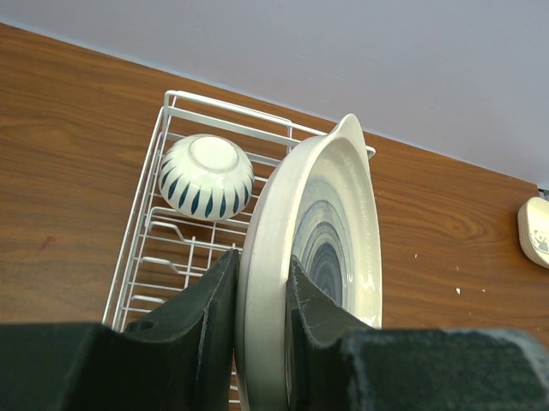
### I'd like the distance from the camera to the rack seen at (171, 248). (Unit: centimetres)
42.0 cm.

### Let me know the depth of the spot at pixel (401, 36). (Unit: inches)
17.6 in.

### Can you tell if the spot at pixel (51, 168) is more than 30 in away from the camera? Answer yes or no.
No.

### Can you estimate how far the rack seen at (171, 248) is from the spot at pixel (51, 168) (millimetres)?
179 mm.

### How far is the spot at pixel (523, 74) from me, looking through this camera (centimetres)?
48.7 cm.

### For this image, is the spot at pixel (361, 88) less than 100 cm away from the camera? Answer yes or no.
Yes.

